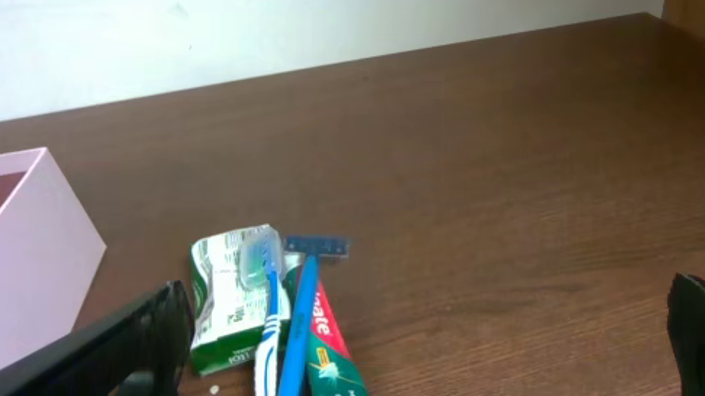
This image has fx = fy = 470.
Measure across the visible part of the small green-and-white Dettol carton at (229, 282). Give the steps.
Physical size ~ 8.5 cm
Endpoints: (228, 368), (230, 233)
Size in the image = sqrt((230 - 228)**2 + (368 - 233)**2) = 135 px
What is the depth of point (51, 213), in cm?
29.4
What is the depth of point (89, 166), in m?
0.455
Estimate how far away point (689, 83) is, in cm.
51.7
